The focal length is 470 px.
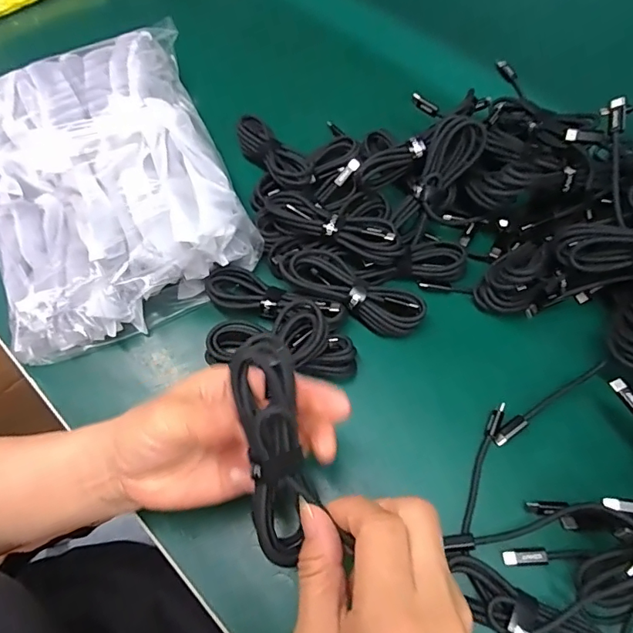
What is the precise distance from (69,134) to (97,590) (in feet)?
1.17

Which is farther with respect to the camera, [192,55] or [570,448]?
[192,55]

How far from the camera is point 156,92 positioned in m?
0.41

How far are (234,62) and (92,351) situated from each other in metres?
0.49

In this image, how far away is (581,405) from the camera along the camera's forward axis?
0.33m

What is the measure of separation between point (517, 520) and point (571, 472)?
1.95 inches

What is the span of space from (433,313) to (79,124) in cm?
32.3

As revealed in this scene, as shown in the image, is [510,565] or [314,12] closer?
[510,565]

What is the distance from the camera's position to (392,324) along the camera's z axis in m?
0.36

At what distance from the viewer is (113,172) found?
36.5cm

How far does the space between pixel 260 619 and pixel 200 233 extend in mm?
258

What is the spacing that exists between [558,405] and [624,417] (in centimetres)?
4.0

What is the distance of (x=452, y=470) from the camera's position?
1.149 feet

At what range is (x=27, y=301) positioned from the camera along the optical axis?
35.0 cm

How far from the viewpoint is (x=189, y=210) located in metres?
0.34

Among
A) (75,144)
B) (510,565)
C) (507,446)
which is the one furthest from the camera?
(75,144)

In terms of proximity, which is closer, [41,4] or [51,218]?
[51,218]

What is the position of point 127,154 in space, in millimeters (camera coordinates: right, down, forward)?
(-144, -124, 364)

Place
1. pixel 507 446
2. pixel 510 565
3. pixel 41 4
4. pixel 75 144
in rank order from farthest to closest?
pixel 41 4 → pixel 75 144 → pixel 507 446 → pixel 510 565

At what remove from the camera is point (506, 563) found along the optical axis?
0.974 ft

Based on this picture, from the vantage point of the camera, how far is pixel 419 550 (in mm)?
192

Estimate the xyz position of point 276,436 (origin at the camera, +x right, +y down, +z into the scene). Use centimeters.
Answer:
(-1.8, 5.5, 21.8)

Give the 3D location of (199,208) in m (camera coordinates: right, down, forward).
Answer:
(-0.084, -0.077, 0.340)
